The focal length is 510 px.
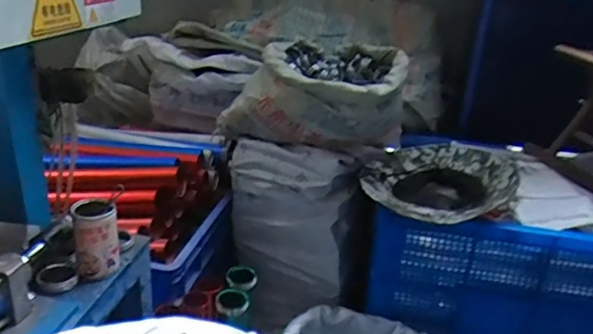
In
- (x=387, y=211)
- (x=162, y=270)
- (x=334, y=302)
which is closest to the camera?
(x=162, y=270)

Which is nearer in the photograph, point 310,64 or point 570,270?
point 570,270

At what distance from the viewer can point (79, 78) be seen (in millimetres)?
807

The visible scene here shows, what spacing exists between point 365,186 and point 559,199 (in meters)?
0.408

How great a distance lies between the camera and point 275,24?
152.9 centimetres

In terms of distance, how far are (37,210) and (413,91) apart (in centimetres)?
99.8

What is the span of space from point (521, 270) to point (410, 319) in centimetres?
28.1

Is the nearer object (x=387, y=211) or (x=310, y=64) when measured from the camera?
(x=387, y=211)

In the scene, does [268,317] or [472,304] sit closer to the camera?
[472,304]

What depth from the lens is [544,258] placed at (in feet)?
3.468

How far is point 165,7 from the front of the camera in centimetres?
192.6

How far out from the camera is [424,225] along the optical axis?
42.61 inches

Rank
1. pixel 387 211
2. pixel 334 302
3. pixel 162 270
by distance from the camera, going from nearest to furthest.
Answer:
pixel 162 270 → pixel 387 211 → pixel 334 302

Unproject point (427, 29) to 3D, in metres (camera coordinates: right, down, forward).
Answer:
(0.415, -0.435, 1.626)

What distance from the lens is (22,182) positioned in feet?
2.522

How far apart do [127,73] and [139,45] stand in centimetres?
25.2

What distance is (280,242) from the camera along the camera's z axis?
49.88 inches

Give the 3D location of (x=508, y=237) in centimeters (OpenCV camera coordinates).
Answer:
(43.0, 14.3, 103.8)

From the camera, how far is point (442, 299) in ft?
3.841

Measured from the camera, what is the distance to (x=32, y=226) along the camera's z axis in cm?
79.1

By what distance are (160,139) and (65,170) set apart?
0.341 m

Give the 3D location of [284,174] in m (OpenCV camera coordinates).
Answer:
(-0.028, 0.018, 1.231)

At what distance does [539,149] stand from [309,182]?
0.544 meters
